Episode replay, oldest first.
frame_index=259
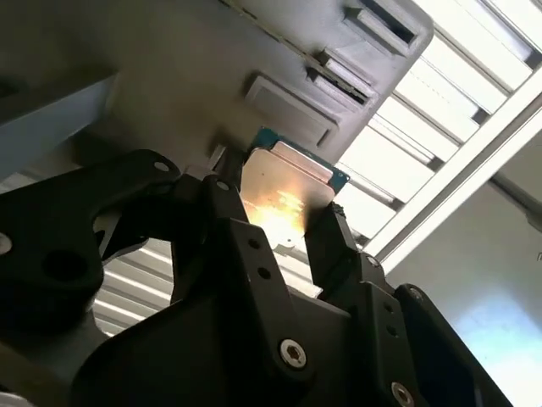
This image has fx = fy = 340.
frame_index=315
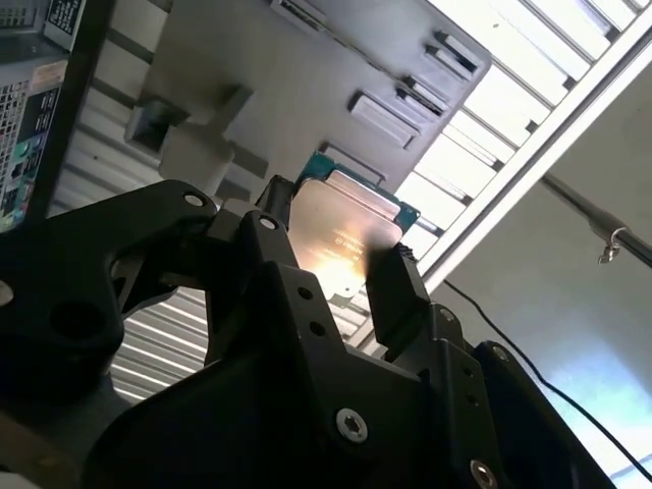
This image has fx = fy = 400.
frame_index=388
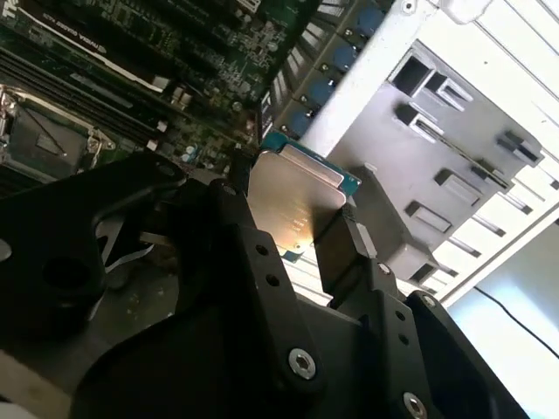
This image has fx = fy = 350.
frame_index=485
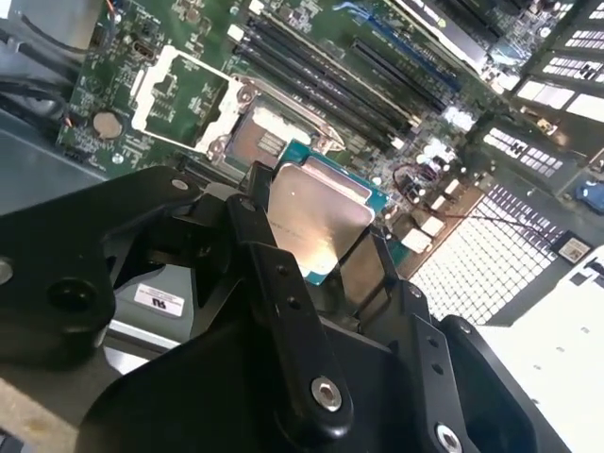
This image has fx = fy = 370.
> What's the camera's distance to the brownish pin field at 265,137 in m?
0.298 m
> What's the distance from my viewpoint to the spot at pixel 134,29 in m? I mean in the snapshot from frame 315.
0.290 m
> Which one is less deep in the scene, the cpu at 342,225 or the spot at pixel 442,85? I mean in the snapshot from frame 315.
The cpu at 342,225
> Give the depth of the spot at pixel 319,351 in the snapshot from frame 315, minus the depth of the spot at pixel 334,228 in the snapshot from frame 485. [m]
-0.071 m
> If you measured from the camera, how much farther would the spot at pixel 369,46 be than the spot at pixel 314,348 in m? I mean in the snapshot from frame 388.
0.080 m
